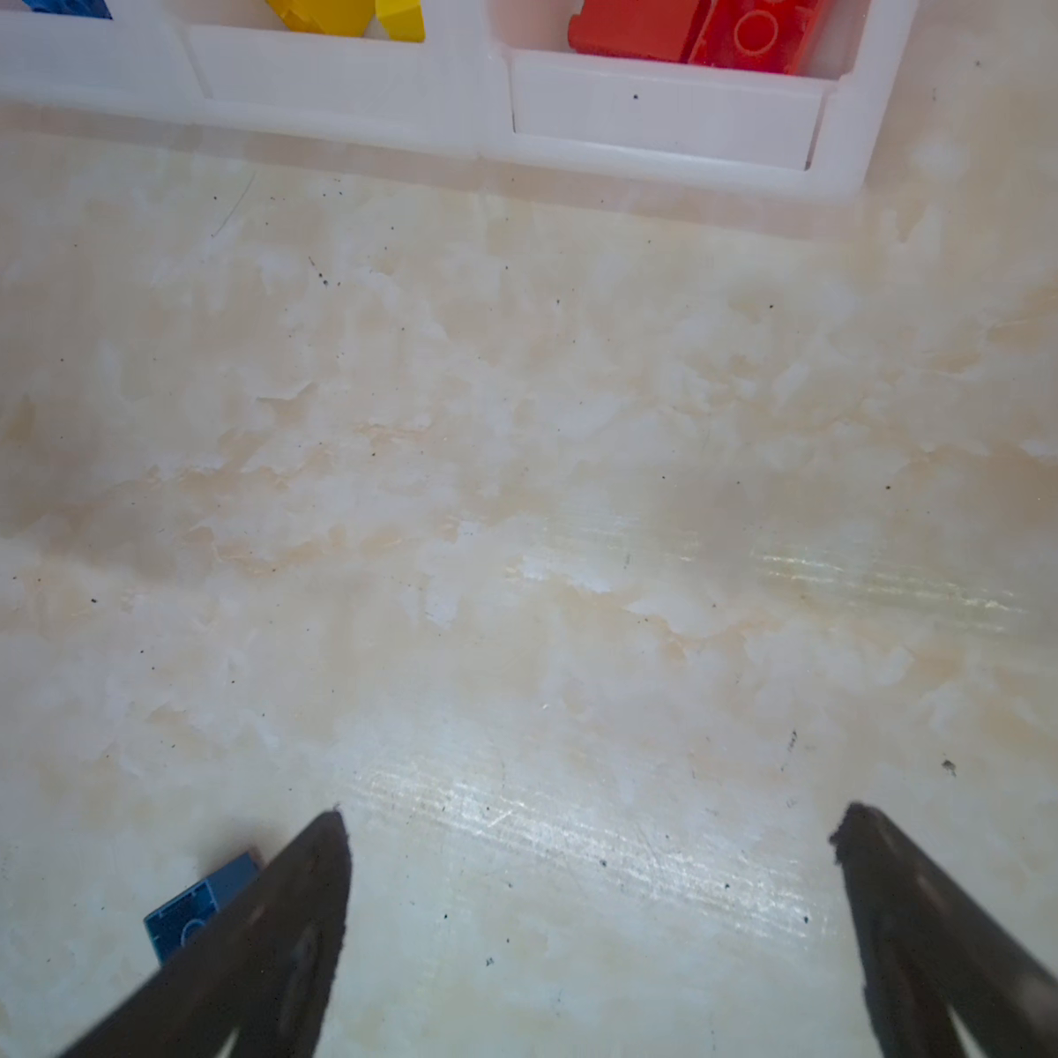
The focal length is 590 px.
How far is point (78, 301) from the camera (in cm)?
26.5
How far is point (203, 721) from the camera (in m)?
0.239
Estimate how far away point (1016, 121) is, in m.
0.186
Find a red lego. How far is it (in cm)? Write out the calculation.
Location: (748, 46)
Edges: (696, 37), (813, 37)
Apparent size = 813 - 696 = 117 px
Real size: about 3.5 cm
Depth = focal length * real size / apparent size = 590 * 3.5 / 117 = 17.6 cm
